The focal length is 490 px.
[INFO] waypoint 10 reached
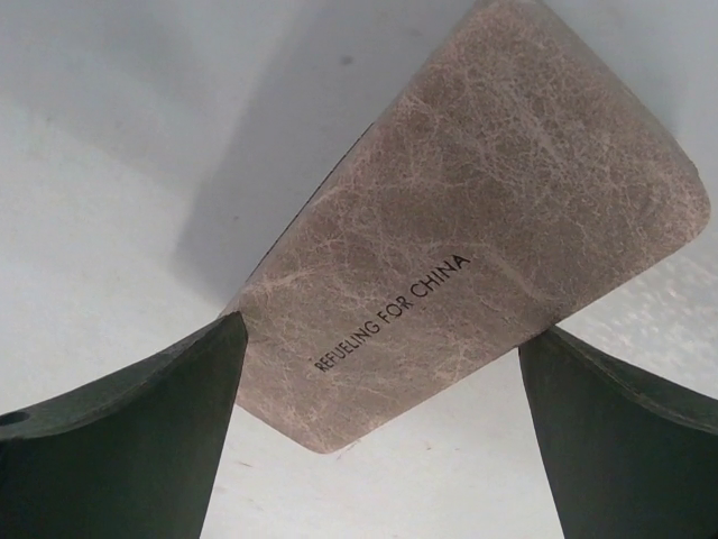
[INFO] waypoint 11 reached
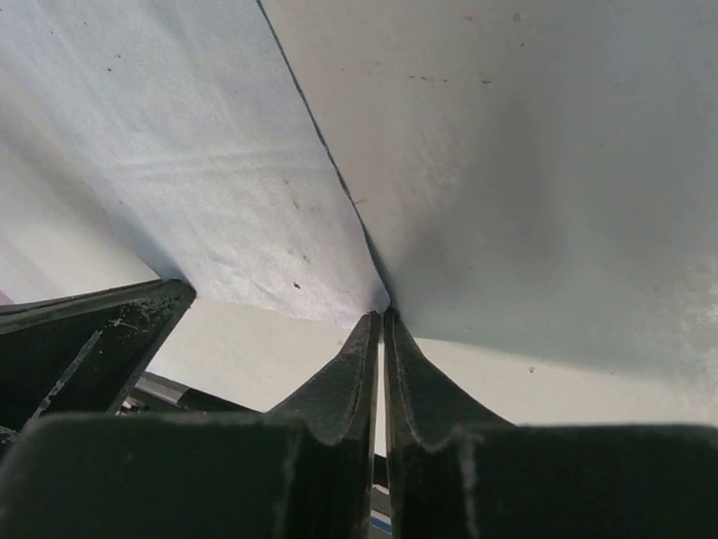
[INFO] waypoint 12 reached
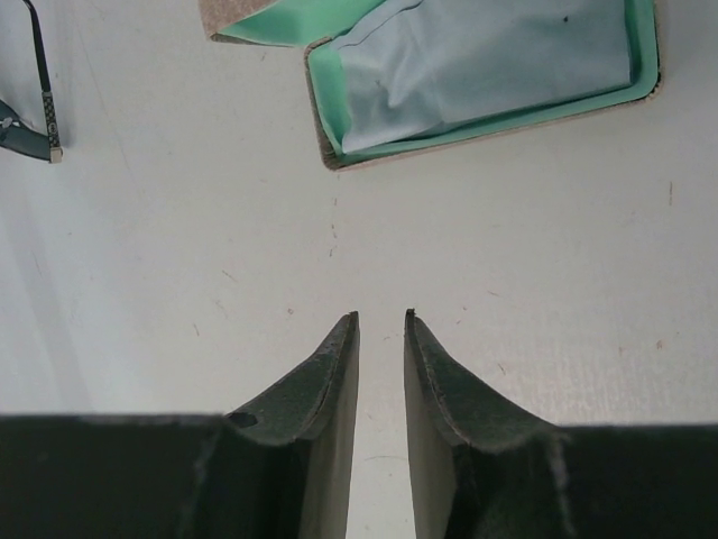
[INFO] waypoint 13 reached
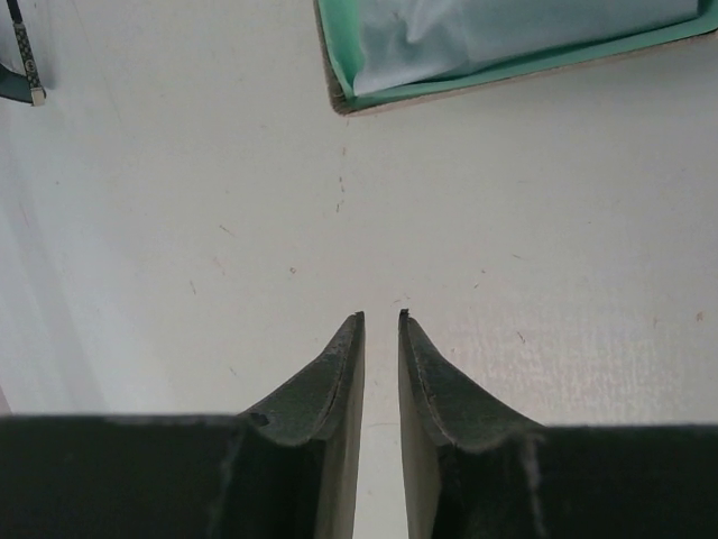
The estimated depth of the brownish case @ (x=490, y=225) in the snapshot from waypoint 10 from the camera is 10.8 centimetres.
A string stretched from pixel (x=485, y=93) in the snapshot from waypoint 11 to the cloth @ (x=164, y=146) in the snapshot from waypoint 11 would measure 11.1 centimetres.
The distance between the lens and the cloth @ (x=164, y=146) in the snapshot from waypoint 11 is 15.5 centimetres.
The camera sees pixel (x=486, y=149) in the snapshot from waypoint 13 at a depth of 21.5 centimetres.
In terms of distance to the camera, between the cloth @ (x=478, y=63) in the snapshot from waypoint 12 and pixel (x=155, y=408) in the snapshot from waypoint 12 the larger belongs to pixel (x=155, y=408) in the snapshot from waypoint 12.
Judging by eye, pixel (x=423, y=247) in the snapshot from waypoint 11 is 11.9 centimetres from the camera.
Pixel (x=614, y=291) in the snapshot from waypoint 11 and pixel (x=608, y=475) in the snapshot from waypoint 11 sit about 7.5 centimetres from each other.
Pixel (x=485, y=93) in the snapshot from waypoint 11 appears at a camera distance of 8.2 centimetres.
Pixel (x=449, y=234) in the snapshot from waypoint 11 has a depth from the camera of 11.0 centimetres.
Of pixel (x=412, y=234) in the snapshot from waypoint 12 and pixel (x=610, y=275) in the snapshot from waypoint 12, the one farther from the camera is pixel (x=412, y=234) in the snapshot from waypoint 12.
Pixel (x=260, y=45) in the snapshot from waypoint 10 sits 13.2 centimetres from the camera.
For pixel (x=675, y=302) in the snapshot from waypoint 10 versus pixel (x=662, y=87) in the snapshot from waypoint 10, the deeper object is pixel (x=675, y=302) in the snapshot from waypoint 10.
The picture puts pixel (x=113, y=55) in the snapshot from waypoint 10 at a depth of 14.6 centimetres.
